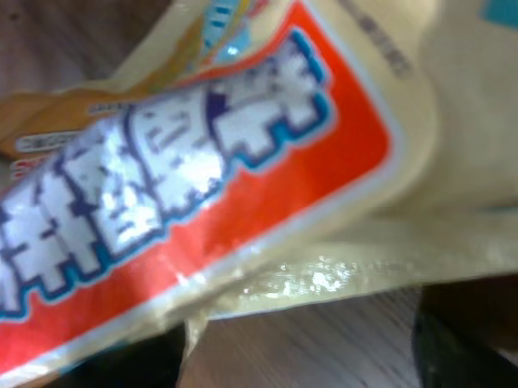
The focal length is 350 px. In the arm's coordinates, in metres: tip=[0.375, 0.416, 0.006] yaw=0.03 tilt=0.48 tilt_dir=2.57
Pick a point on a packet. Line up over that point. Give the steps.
Packet: pixel (236, 166)
Going straight down, the gripper lands at: (319, 297)
Offset right in the picture: about 0.005 m (measured parallel to the ground, though from here the point appears left of the landing spot)
Offset up in the picture: about 0.045 m
Picture right, in the arm's axes = (cos(yaw), sin(yaw)) = (cos(0.03), sin(0.03)) = (1.000, 0.030)
Picture up, in the arm's axes = (-sin(yaw), cos(yaw)) = (-0.030, 1.000)
Move = offset right * picture right + offset up * picture up = 0.005 * (1.000, 0.030) + 0.045 * (-0.030, 1.000) = (0.004, 0.045) m
New position = tip + move = (0.375, 0.416) + (0.004, 0.045) = (0.379, 0.461) m
Length of the move = sqrt(0.004^2 + 0.045^2) = 0.045 m
Lined up already (within 0.02 m)? 0.045 >= 0.02, so no
